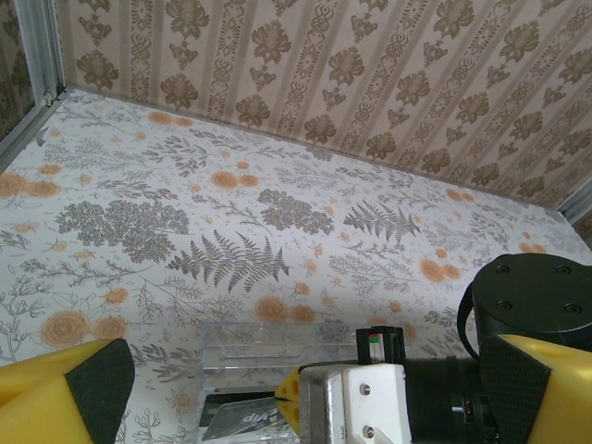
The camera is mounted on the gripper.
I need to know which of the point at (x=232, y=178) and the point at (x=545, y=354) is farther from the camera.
the point at (x=232, y=178)
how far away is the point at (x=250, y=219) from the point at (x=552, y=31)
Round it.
Approximately 62 cm.
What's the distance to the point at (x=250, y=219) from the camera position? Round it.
The camera is 53 cm from the point at (x=250, y=219).
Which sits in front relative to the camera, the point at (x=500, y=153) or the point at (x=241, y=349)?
The point at (x=241, y=349) sits closer.
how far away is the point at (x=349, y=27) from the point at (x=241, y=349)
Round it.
Somewhere around 54 cm.
